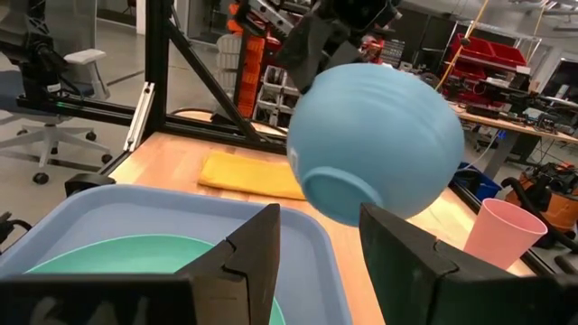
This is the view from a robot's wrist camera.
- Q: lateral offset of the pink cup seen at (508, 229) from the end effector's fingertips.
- From here, 28.8 centimetres to the right.
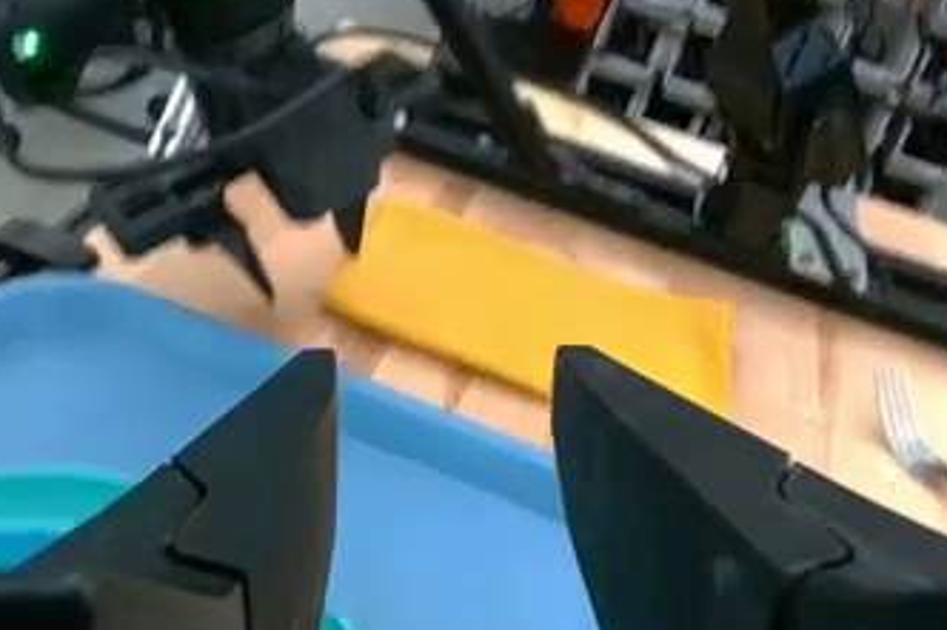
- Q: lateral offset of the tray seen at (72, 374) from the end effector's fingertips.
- From here, 14.4 centimetres to the left.
